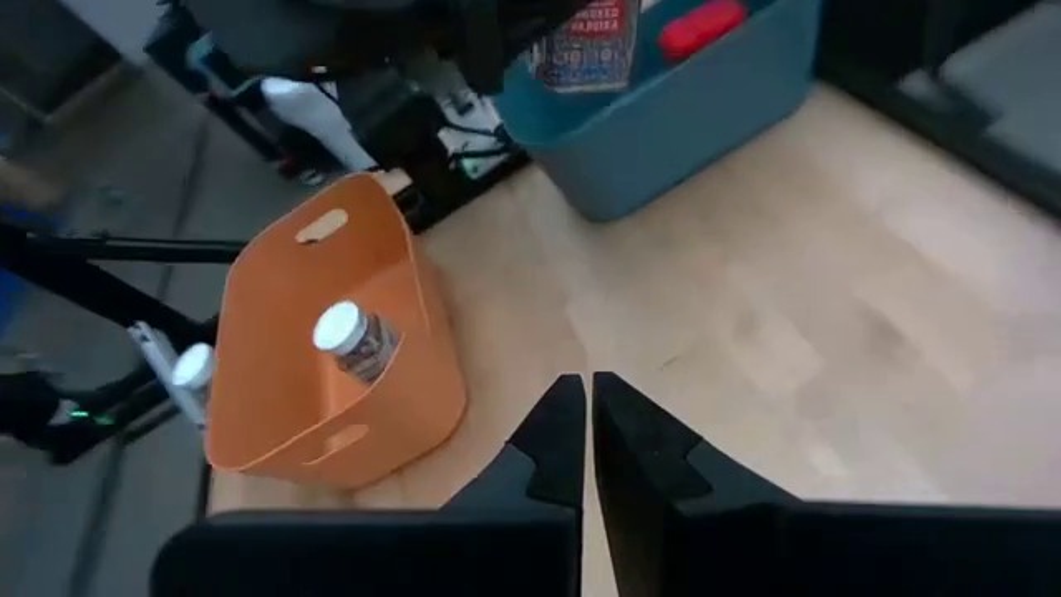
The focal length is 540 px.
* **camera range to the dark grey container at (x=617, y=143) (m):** 0.42
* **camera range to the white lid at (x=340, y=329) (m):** 0.42
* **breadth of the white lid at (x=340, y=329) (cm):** 4
